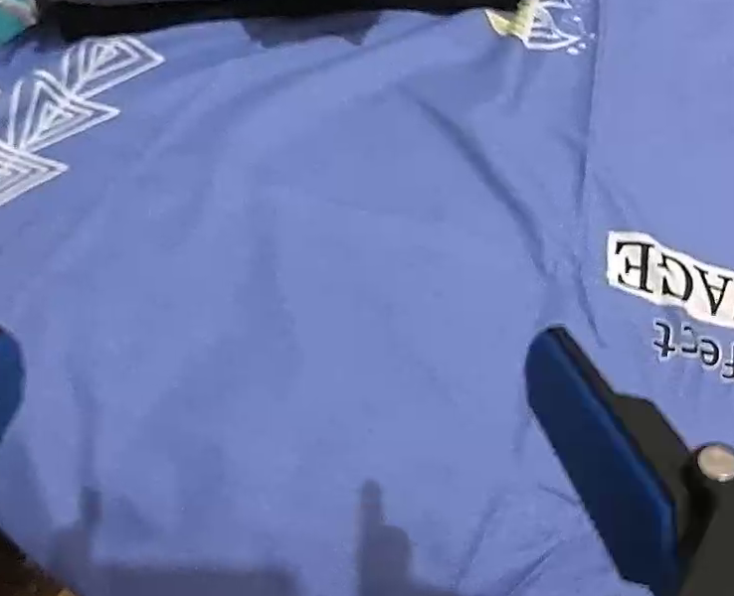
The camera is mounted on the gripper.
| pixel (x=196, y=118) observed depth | 36.6 centimetres |
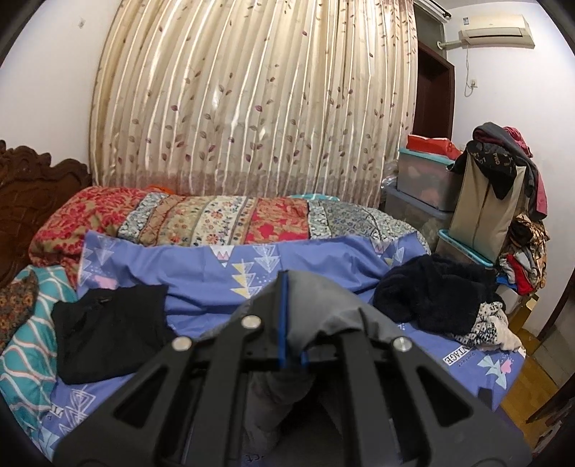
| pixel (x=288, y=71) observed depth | 107.7 centimetres |
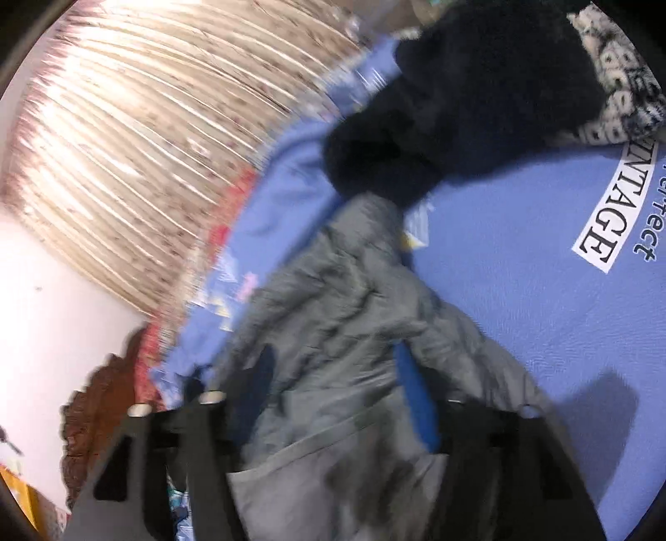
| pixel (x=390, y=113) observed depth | 25.8 centimetres |
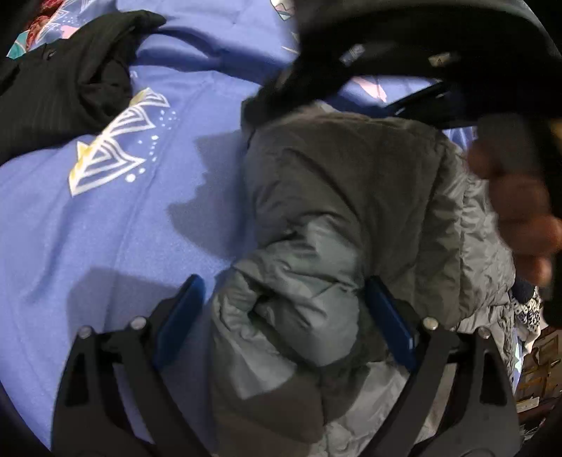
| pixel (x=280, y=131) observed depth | 10.7 centimetres |
